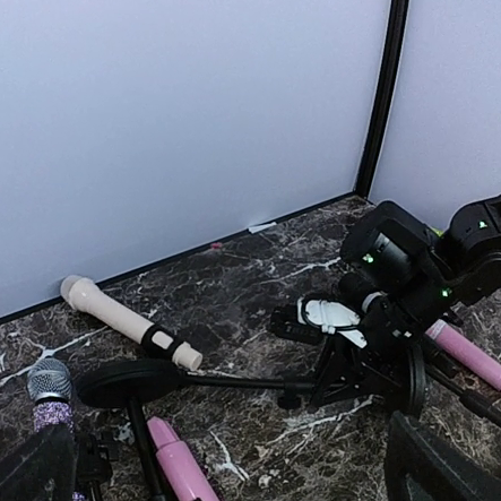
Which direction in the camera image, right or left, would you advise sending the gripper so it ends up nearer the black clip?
left
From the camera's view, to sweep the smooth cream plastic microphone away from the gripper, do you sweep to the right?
no
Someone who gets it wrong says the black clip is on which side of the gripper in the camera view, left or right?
right
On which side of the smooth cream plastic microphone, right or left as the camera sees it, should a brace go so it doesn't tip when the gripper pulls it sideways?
right
